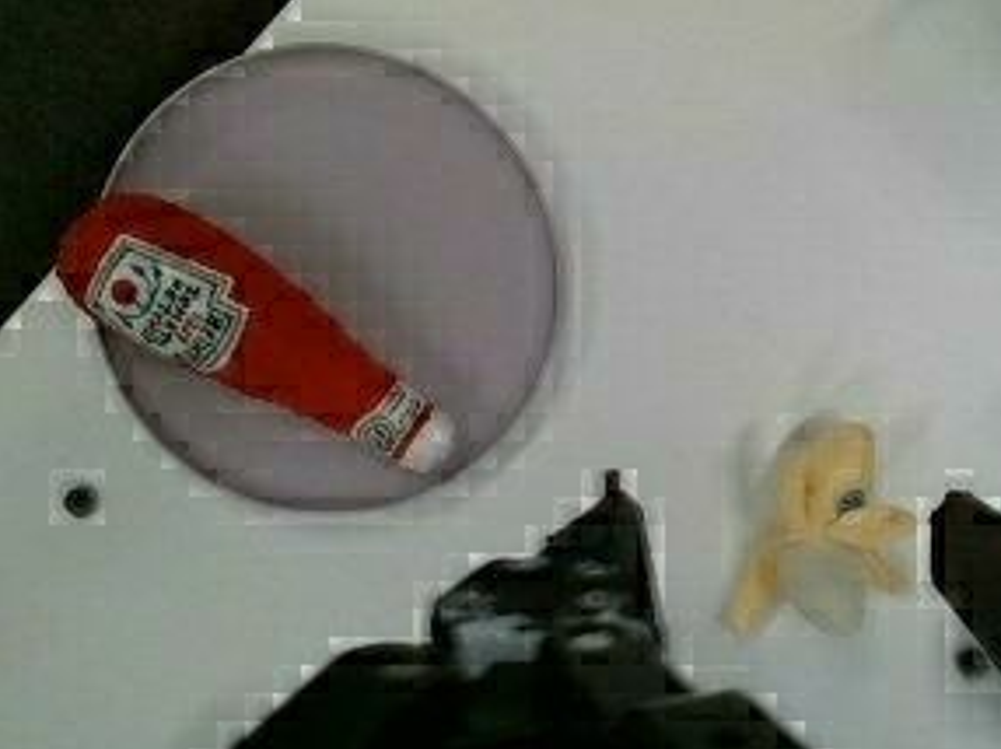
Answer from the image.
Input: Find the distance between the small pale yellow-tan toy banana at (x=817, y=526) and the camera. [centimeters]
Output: Approx. 60 cm
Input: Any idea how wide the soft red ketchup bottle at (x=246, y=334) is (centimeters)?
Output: Approx. 6 cm
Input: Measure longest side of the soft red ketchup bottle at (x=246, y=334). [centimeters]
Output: Approx. 21 cm
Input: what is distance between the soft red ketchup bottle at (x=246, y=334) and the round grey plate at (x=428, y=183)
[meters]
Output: Approx. 0.13 m
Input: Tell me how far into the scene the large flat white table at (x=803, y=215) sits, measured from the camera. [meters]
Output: Approx. 0.61 m
